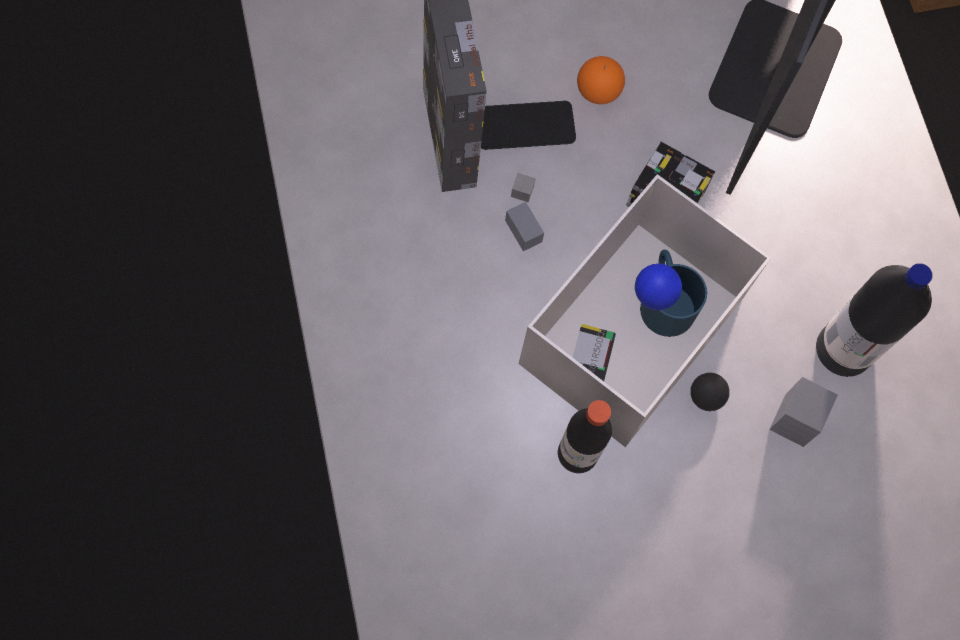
The box located at (453, 91) appears at a camera distance of 5.6 feet.
The direct distance between the box located at (453, 91) and the mug located at (684, 307) works out to 1.7 feet.
Measured point to point, the card located at (594, 349) and pixel (761, 99) are 1.7 feet apart.
Pixel (761, 99) sits 6.8 feet from the camera.
The bottle located at (875, 319) has a depth from the camera of 5.6 feet.
In camera coordinates, the card located at (594, 349) has a depth of 6.3 feet.
